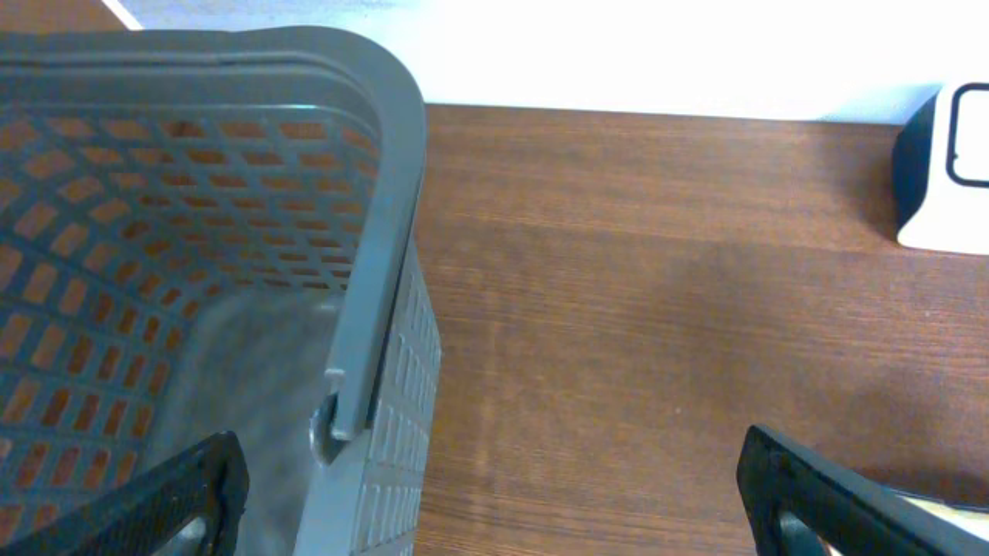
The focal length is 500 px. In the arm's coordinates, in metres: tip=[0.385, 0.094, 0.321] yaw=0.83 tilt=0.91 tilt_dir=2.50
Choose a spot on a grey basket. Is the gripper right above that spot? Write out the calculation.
Grey basket: pixel (214, 152)
Where the gripper would land: (542, 504)
Offset right in the image ≈ -0.205 m
Offset up in the image ≈ 0.205 m
Image right, in the arm's axes = (cos(yaw), sin(yaw)) = (cos(0.83), sin(0.83)) = (0.675, 0.738)
Image up, in the arm's axes = (-sin(yaw), cos(yaw)) = (-0.738, 0.675)
Move = offset right × image right + offset up × image up = -0.205 × (0.675, 0.738) + 0.205 × (-0.738, 0.675) = (-0.290, -0.013) m
Goal = tip + move = (0.385, 0.094) + (-0.290, -0.013) = (0.095, 0.081) m
Length of the move = √((-0.290)² + (-0.013)²) = 0.290 m
Lined up (within 0.02 m)? 0.290 ≥ 0.02, so no
